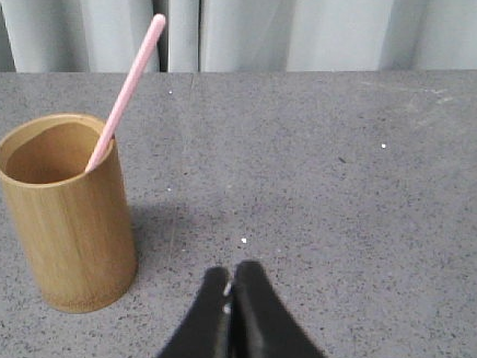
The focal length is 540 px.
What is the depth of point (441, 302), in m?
0.418
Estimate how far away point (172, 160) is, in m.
0.563
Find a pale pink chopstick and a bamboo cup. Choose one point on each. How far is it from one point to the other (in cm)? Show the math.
Pale pink chopstick: pixel (158, 25), depth ~ 33.2 cm
Bamboo cup: pixel (70, 214), depth ~ 34.8 cm
Gap across the image ~ 13.1 cm
Depth gap = 34.8 - 33.2 = 1.6 cm
Total distance = sqrt(gap across the image**2 + depth gap**2) = sqrt(13.1**2 + 1.6**2) = 13.2 cm
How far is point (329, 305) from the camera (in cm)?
41.6
